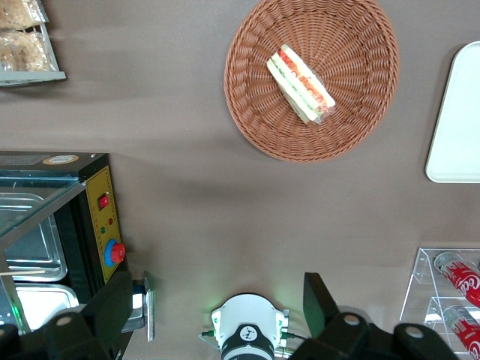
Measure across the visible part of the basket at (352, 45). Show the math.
Physical size ≈ 29.2 cm
Edge pixels: (223, 81), (397, 81)
Apparent size = 397 − 223 = 174 px
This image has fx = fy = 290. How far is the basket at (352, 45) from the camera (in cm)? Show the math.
Distance = focal length × physical size ÷ apparent size = 290 × 29.2 ÷ 174 = 48.7 cm
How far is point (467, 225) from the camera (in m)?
0.651
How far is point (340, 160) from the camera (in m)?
0.601
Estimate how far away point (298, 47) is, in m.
0.511
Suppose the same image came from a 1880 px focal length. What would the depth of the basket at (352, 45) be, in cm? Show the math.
Distance = focal length × physical size ÷ apparent size = 1880 × 29.2 ÷ 174 = 315.5 cm
